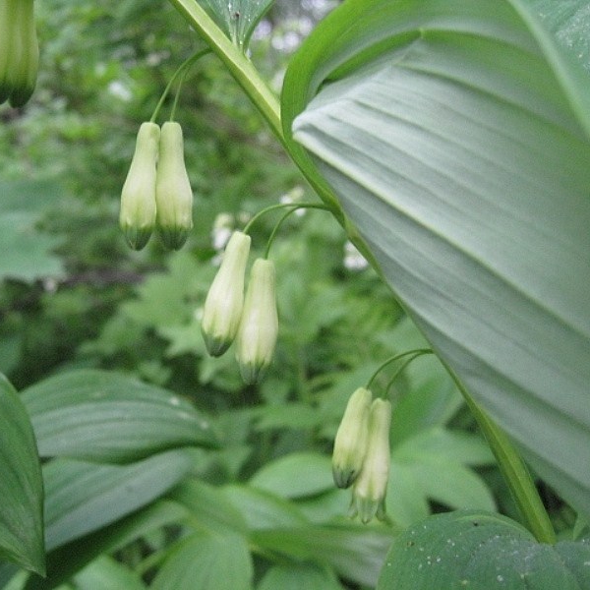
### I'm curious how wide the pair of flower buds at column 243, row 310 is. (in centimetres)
1.1 centimetres

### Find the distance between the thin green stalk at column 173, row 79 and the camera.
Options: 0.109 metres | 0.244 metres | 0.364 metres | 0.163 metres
0.163 metres

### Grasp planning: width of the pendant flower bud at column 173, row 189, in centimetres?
0.5 centimetres

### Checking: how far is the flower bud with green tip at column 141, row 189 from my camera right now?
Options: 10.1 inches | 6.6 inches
6.6 inches

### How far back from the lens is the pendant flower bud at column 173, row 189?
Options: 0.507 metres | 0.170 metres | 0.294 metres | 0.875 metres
0.170 metres

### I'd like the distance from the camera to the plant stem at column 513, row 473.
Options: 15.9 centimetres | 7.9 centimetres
15.9 centimetres

